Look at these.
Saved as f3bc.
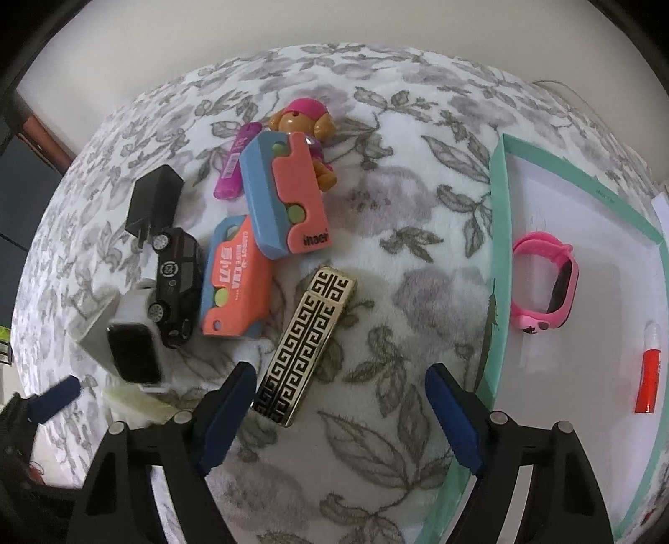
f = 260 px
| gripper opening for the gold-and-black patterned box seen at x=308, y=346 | 0.8 inches |
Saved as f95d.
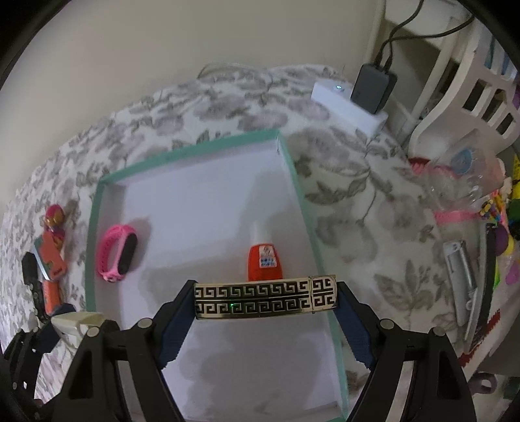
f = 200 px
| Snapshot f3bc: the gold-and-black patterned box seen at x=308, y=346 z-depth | 4.6 inches |
